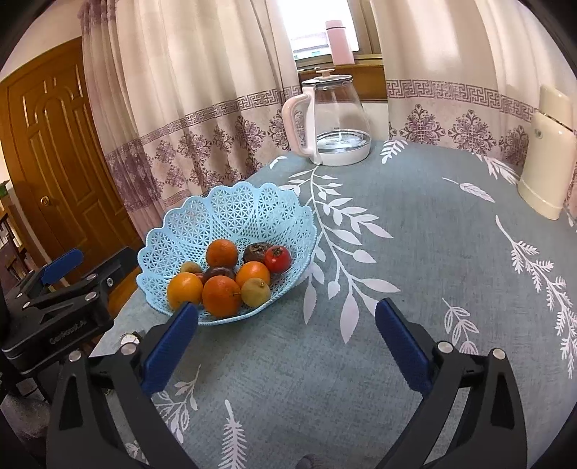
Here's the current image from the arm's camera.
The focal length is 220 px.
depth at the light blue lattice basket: 32 centimetres
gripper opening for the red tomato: 3 centimetres
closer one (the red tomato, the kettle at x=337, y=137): The red tomato
